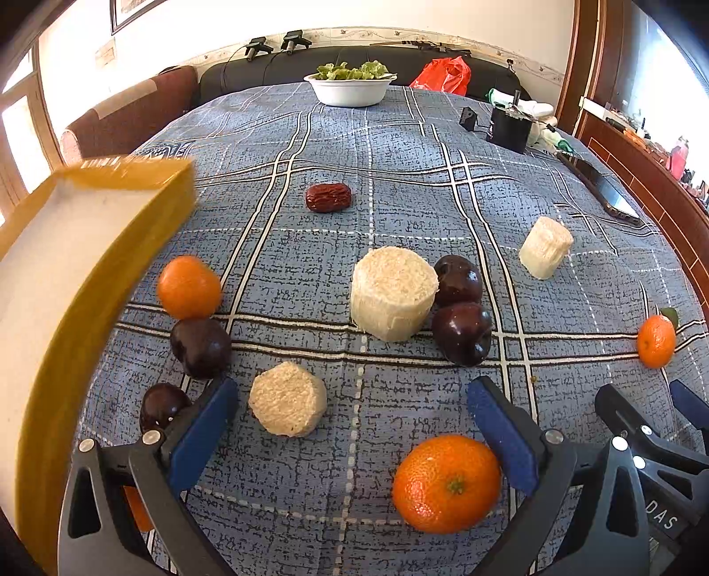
lens-to-red date at [329, 197] distance	17.2 cm
dist the red date at [329, 197] to the small white cylinder at [288, 404]	13.2 cm
max dimension of the red date at [329, 197]	3.2 cm
the orange at [446, 483] z-depth	6.6 cm
3D distance between the larger white cylinder at [392, 293] and the orange at [446, 483]	7.3 cm
